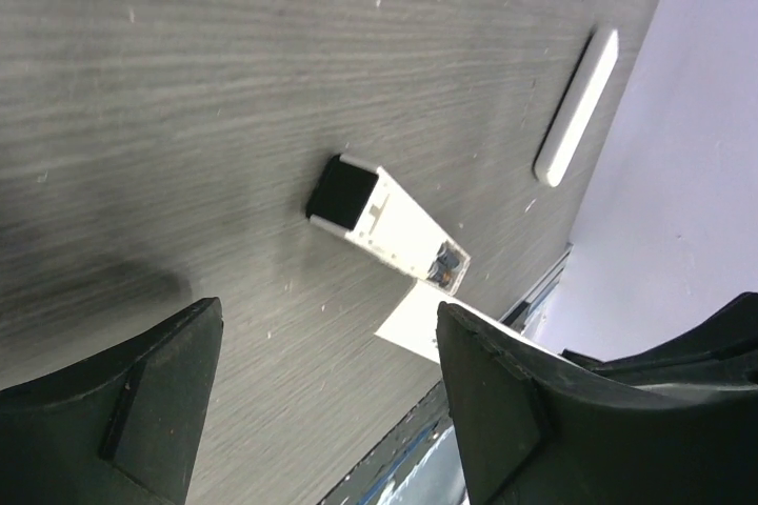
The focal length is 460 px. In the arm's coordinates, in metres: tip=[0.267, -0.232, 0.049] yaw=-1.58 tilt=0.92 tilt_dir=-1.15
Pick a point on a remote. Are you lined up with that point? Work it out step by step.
Remote: pixel (384, 216)
Where the gripper would land if it went straight down: (251, 270)
Offset right in the image ≈ 0.050 m
Offset up in the image ≈ 0.011 m
Image right, in the arm's axes = (cos(yaw), sin(yaw)) = (cos(-1.58), sin(-1.58)) = (-0.009, -1.000)
Image up, in the arm's axes = (-sin(yaw), cos(yaw)) = (1.000, -0.009)
Move = offset right * image right + offset up * image up = 0.050 * (-0.009, -1.000) + 0.011 * (1.000, -0.009) = (0.011, -0.050) m
New position = tip + move = (0.267, -0.232) + (0.011, -0.050) = (0.278, -0.282) m
Distance to move = sqrt(0.011^2 + (-0.050)^2) = 0.051 m
Lined up (within 0.02 m)? 0.051 >= 0.02, so no
